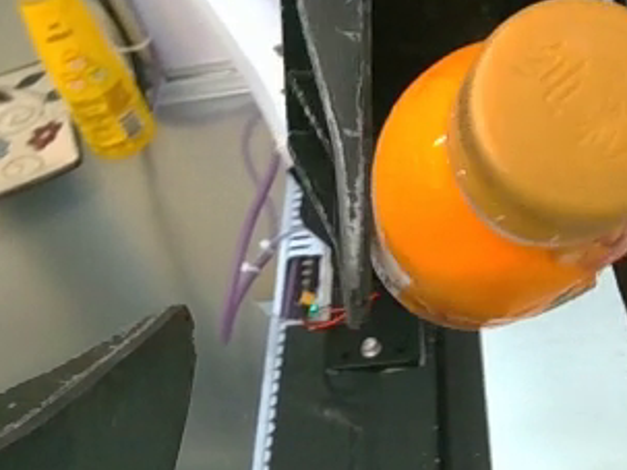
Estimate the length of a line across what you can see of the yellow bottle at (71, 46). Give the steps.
True size ≈ 6.1 cm
Opposite edges: (41, 63), (101, 30)
Size in the image = √((101 - 41)² + (63 - 30)²) = 68 px
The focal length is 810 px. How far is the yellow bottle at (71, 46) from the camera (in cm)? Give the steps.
Distance = focal length · true size / size in the image = 810 · 6.1 / 68 = 72.7 cm
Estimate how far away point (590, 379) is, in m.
0.563
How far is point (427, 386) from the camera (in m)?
0.577
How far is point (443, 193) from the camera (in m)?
0.156
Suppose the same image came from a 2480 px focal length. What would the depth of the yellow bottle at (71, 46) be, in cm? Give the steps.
Distance = focal length · true size / size in the image = 2480 · 6.1 / 68 = 222.5 cm
